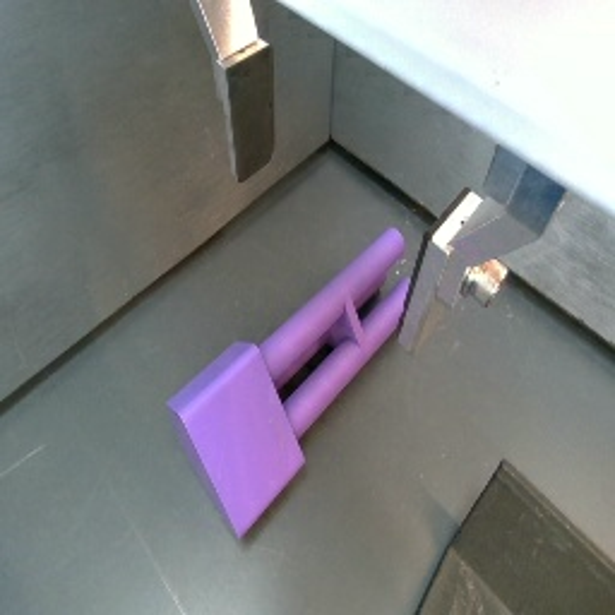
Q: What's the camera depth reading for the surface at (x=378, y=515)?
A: 19.2 cm
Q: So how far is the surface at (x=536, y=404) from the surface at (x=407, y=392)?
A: 7.9 cm
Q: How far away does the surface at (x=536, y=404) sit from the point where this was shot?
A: 22.5 cm
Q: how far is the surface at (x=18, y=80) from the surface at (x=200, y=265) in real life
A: 12.6 cm
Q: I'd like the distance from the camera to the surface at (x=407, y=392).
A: 22.5 cm
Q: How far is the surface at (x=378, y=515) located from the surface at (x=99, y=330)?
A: 18.6 cm
